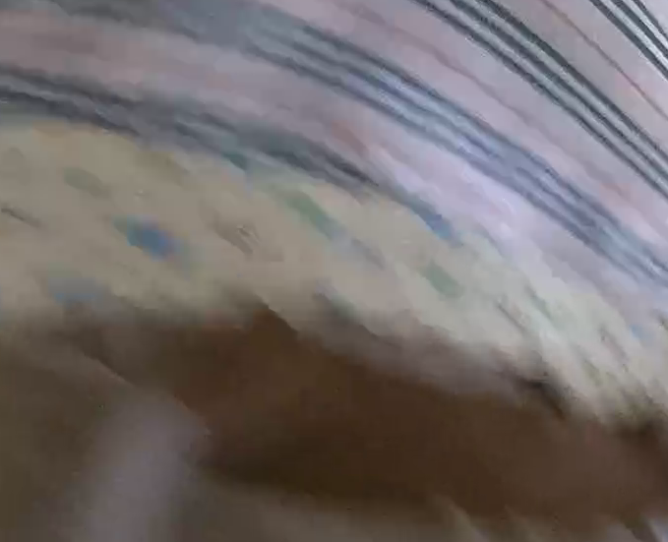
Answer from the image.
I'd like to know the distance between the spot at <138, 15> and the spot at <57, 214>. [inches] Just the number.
5.6
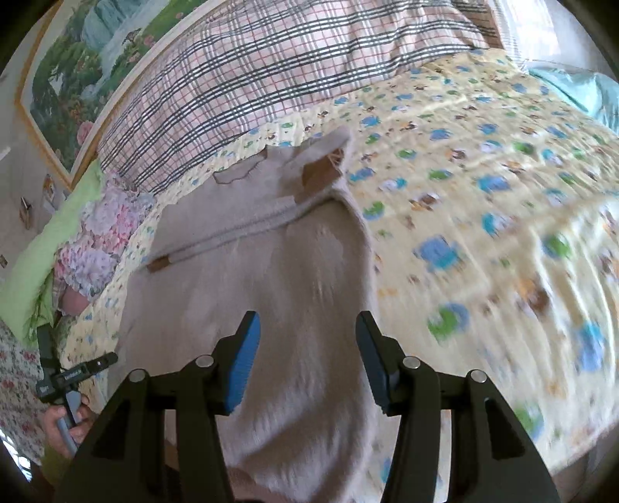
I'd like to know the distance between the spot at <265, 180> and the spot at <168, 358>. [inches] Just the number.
12.8
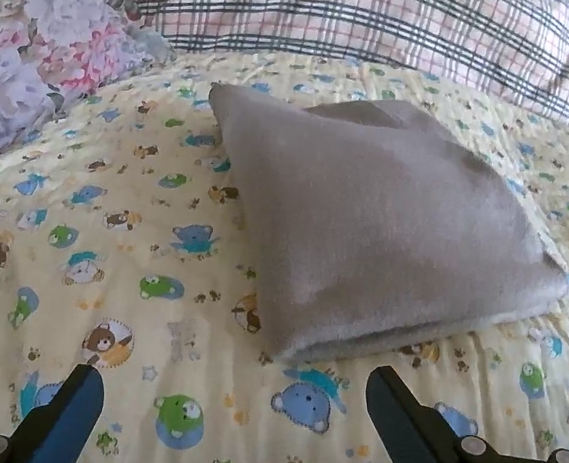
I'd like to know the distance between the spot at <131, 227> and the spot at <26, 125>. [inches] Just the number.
11.2
